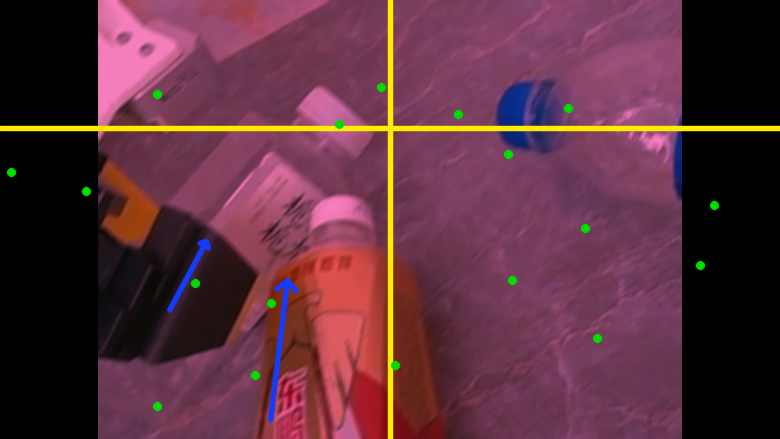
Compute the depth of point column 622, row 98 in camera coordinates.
The depth is 28.2 cm.
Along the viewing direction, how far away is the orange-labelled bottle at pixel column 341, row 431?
26.9 cm, roughly.
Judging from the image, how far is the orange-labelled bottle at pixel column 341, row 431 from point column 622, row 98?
The distance is about 15.4 cm.
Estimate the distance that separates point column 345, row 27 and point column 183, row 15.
14.9 cm or so.
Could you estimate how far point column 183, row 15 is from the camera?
That's 61.3 cm.
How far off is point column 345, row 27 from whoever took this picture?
Looks like 54.2 cm.
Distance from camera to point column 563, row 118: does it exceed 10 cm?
yes
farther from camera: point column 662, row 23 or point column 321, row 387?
Point column 662, row 23 is the more distant one.
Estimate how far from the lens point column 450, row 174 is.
Depth: 40.0 cm.
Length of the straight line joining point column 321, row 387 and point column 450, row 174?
Best guess: 15.3 cm.
